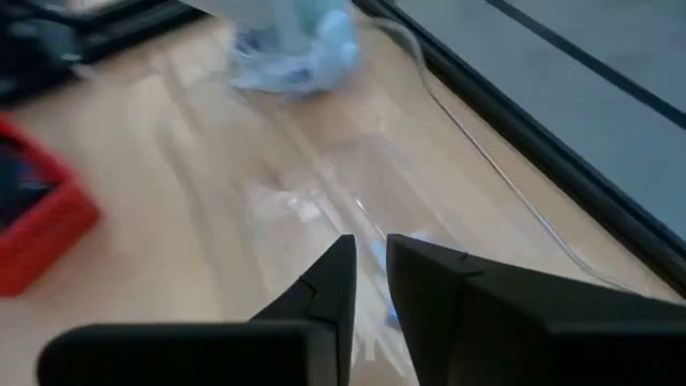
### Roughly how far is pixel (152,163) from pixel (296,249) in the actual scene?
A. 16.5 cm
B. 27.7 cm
A. 16.5 cm

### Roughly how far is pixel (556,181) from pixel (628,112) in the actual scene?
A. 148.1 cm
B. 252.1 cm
A. 148.1 cm

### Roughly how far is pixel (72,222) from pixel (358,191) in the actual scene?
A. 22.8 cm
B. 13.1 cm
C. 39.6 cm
A. 22.8 cm

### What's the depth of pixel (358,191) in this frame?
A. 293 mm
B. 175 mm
A. 293 mm

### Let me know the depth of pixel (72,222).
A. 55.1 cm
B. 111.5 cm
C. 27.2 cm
C. 27.2 cm

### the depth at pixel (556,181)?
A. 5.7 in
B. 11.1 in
B. 11.1 in

